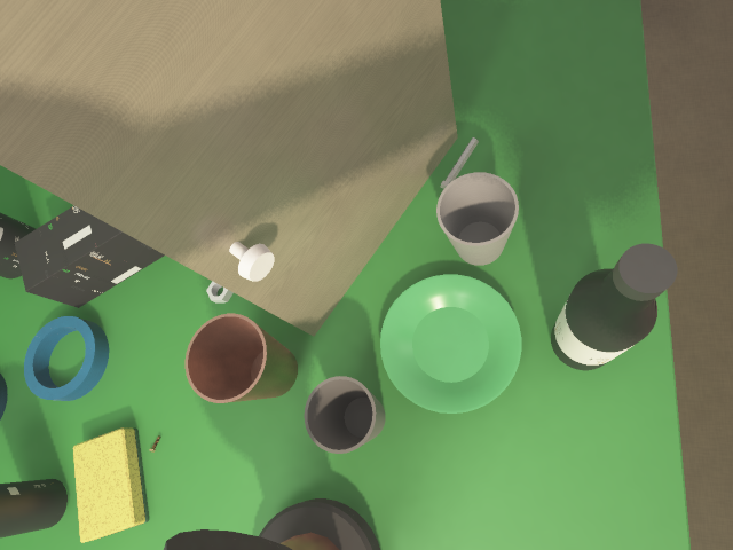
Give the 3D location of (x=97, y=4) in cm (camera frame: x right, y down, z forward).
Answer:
(-11.0, -11.1, 20.4)

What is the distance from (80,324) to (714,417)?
1.384 meters

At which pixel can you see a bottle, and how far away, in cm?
(613,307), 32.6 cm

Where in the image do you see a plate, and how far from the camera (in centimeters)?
[450, 344], 52.4 centimeters

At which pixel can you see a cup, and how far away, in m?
[237,361], 0.545 m

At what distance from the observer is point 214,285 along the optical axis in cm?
60.5

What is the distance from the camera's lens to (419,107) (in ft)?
1.566

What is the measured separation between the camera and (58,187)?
9.14 inches

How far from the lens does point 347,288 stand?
22.38 inches

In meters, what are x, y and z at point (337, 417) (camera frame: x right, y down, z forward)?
(-0.030, 0.146, 0.511)

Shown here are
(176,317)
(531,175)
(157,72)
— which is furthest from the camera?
(176,317)

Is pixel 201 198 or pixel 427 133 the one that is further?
pixel 427 133

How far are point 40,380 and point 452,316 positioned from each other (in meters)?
0.507

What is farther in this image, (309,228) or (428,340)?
(428,340)

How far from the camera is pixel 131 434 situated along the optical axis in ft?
1.869

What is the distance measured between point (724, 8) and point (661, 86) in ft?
1.074

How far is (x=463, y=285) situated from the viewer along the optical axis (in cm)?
52.7

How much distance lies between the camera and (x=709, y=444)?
1.215 meters

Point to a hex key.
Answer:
[459,163]

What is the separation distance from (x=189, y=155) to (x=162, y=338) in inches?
15.40

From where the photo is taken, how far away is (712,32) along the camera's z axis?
152.7cm
